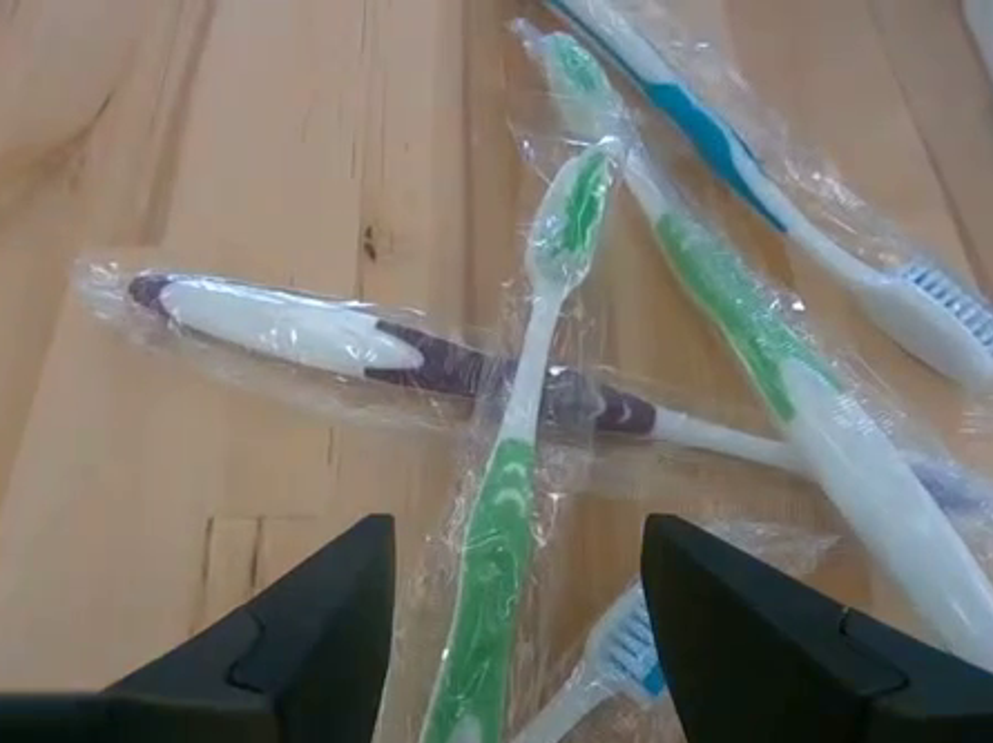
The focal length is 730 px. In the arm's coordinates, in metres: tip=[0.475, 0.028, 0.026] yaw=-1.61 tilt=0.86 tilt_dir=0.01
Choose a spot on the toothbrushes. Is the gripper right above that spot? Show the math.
Toothbrushes: at (516, 447)
Spot straight below the gripper: (529, 588)
Error right in the image ≈ -0.002 m
Error up in the image ≈ 0.028 m
Image right, in the arm's axes = (cos(yaw), sin(yaw)) = (cos(-1.61), sin(-1.61)) = (-0.039, -0.999)
Image up, in the arm's axes = (-sin(yaw), cos(yaw)) = (0.999, -0.039)
Move = error right × image right + error up × image up = -0.002 × (-0.039, -0.999) + 0.028 × (0.999, -0.039) = (0.028, 0.001) m
New position = tip + move = (0.475, 0.028) + (0.028, 0.001) = (0.503, 0.029) m
Distance to move = √(0.028² + 0.001²) = 0.028 m
Lined up (within 0.02 m)? 0.028 ≥ 0.02, so no
